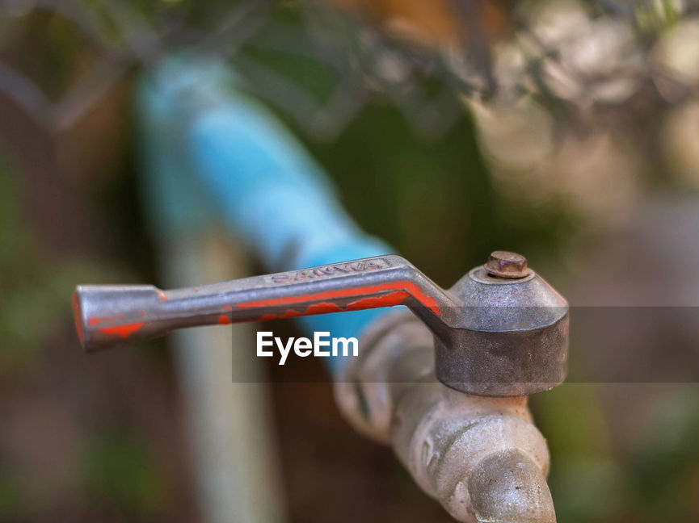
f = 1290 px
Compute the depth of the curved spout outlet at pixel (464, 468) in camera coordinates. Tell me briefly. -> The depth is 237 mm.
